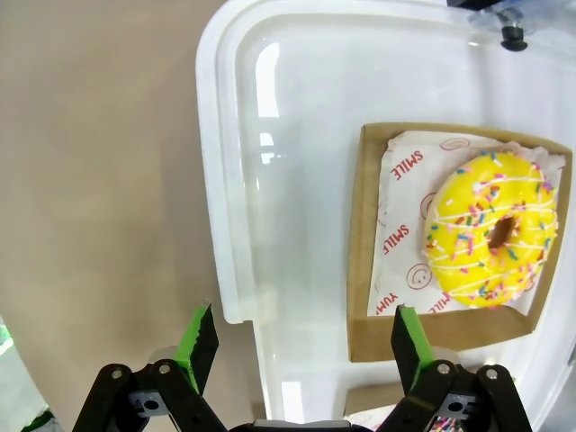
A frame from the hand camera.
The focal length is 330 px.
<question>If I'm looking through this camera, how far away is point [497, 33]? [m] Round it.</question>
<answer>0.13</answer>
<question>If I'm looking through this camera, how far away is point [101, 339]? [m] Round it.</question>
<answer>0.21</answer>
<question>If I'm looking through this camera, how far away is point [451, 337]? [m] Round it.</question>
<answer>0.18</answer>
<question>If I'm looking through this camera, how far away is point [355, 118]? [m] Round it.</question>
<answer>0.16</answer>
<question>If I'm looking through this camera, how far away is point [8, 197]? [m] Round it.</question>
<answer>0.18</answer>
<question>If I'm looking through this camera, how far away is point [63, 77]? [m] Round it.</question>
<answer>0.16</answer>
